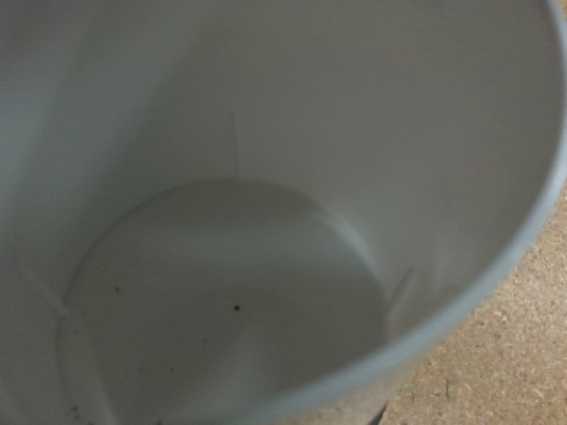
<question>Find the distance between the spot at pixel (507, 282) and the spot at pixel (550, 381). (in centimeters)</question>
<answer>I'd say 4.0 centimeters.</answer>
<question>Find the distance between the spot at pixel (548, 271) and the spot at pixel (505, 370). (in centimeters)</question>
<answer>I'd say 5.0 centimeters.</answer>
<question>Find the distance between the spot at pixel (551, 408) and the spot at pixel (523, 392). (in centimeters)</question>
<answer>I'd say 1.1 centimeters.</answer>
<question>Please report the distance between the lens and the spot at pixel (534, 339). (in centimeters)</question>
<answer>Its depth is about 20.8 centimeters.</answer>
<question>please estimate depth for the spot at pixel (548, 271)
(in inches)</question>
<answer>Somewhere near 8.9 inches.</answer>
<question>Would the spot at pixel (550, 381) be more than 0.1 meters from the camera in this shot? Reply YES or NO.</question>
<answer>YES</answer>
